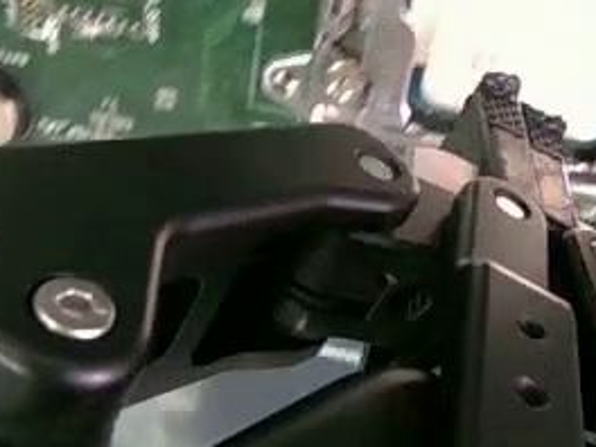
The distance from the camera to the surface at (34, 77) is 204 millimeters.
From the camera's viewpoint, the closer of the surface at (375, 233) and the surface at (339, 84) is the surface at (375, 233).
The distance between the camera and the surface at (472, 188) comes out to 117 millimeters.
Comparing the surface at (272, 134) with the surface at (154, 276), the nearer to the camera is the surface at (154, 276).
